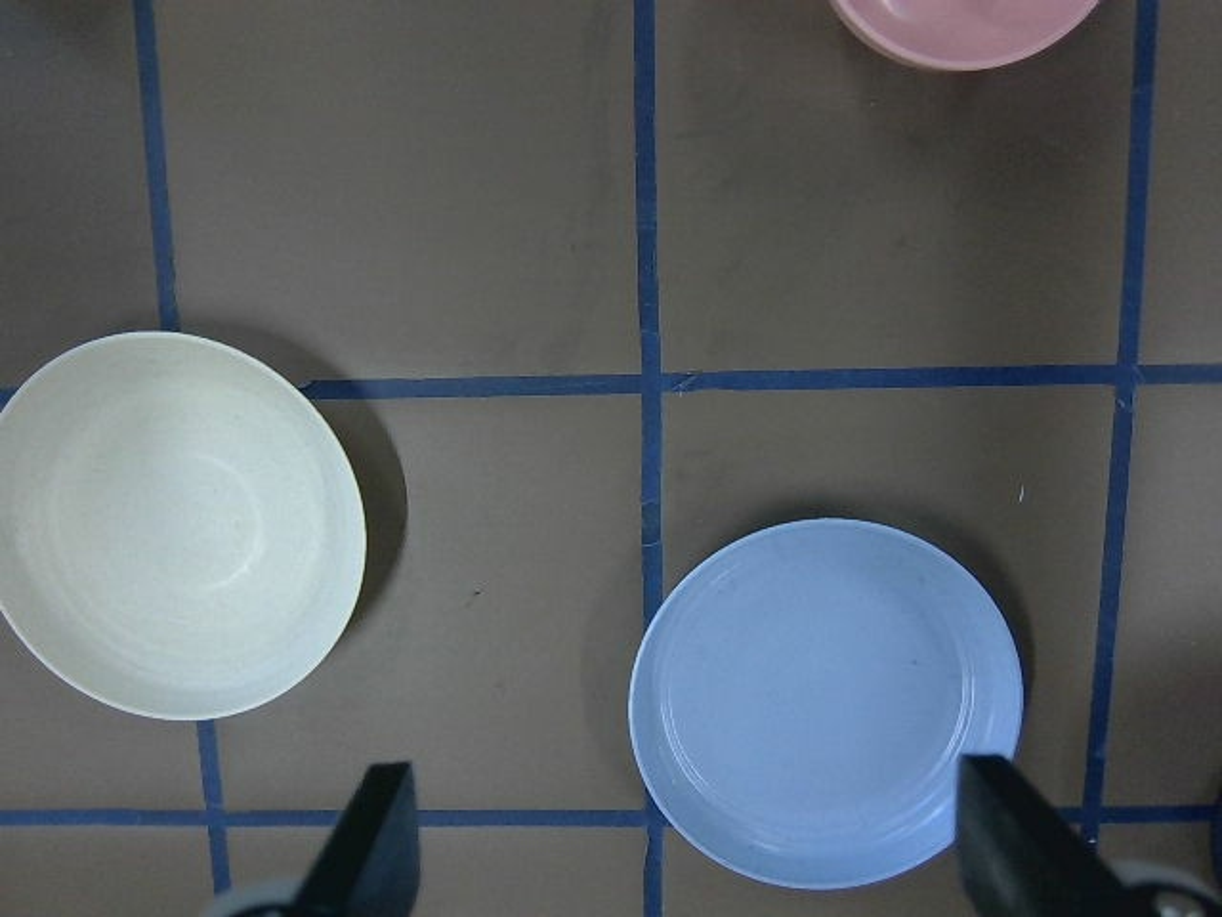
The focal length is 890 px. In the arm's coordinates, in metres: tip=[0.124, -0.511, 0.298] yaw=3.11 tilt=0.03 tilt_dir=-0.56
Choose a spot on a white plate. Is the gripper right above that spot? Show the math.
White plate: at (821, 669)
Going straight down, the gripper lands at: (656, 513)
Error right in the image: about 0.087 m
Error up in the image: about -0.086 m
Image right, in the arm's axes = (cos(yaw), sin(yaw)) = (cos(3.11), sin(3.11)) = (-1.000, 0.032)
Image up, in the arm's axes = (-sin(yaw), cos(yaw)) = (-0.032, -1.000)
Move = error right * image right + error up * image up = 0.087 * (-1.000, 0.032) + (-0.086) * (-0.032, -1.000) = (-0.084, 0.089) m
Target = tip + move = (0.124, -0.511) + (-0.084, 0.089) = (0.040, -0.422) m
Length of the move = sqrt((-0.084)^2 + 0.089^2) = 0.122 m
Lined up (within 0.02 m)? 0.122 >= 0.02, so no
